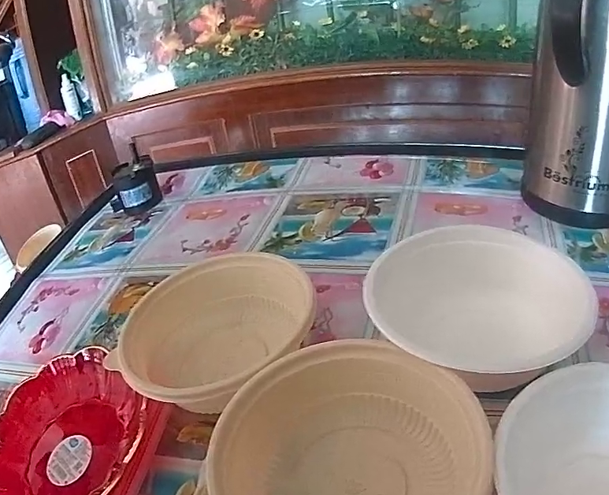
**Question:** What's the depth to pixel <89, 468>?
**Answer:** roughly 29.0 centimeters

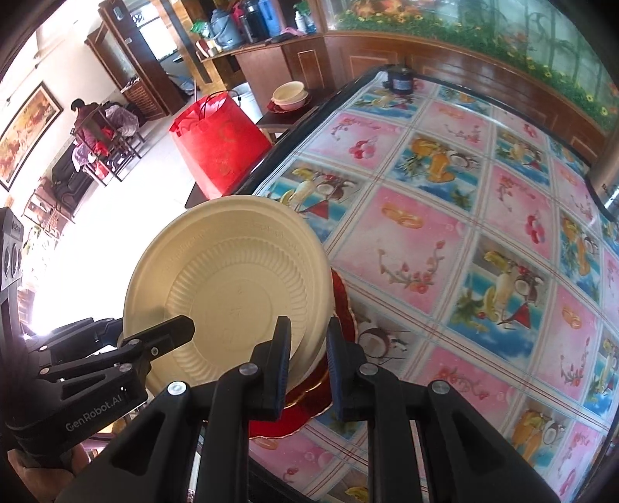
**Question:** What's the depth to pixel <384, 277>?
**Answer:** roughly 24.2 centimeters

